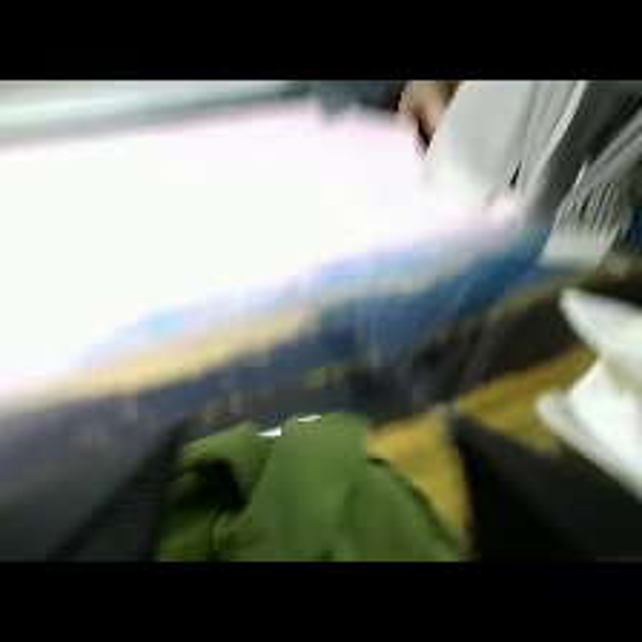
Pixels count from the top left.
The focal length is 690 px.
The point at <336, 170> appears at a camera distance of 977 millimetres.
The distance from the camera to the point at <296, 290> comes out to 800 millimetres.
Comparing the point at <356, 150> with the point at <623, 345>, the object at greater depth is the point at <356, 150>.
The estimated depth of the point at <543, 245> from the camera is 955 millimetres.
